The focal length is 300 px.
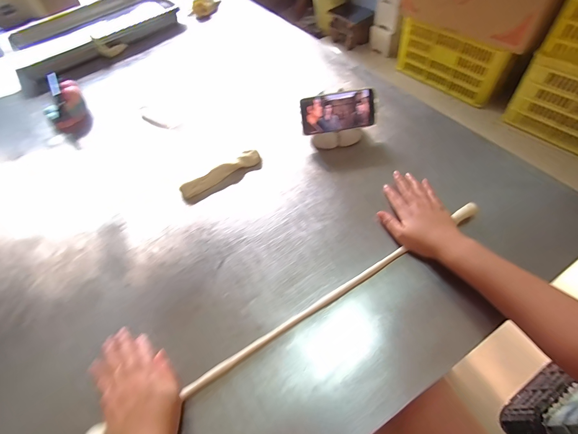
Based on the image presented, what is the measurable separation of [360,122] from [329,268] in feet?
1.07

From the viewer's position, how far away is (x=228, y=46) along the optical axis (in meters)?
1.02

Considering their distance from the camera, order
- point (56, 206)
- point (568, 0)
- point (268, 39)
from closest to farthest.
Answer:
point (56, 206)
point (268, 39)
point (568, 0)

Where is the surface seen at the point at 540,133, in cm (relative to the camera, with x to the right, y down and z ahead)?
(130.3, -43.4, 152.9)

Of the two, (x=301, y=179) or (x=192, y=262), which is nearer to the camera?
(x=192, y=262)

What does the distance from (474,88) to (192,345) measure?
1.93m

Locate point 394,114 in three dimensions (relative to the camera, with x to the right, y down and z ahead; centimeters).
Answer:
(24.0, -23.2, 67.1)

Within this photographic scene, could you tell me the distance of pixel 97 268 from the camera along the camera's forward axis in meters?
0.50

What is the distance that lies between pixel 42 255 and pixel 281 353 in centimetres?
46.2

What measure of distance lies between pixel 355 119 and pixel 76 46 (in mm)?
1052

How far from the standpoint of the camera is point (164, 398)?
0.35 metres

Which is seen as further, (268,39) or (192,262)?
(268,39)

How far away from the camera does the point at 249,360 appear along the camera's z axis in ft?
1.31

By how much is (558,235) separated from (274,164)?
0.56 meters

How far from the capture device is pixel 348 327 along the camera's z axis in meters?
0.41

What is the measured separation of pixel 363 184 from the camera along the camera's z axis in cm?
56.1

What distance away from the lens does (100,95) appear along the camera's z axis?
87.9 centimetres

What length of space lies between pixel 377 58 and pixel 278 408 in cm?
237.1

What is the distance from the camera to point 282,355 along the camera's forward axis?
1.302 feet

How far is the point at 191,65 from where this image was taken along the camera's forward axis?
37.98 inches

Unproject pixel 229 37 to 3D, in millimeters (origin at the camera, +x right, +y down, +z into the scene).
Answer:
(-207, -627, 1034)

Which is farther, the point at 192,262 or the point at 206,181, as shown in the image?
the point at 206,181

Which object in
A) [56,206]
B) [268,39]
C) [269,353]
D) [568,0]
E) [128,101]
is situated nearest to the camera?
[269,353]
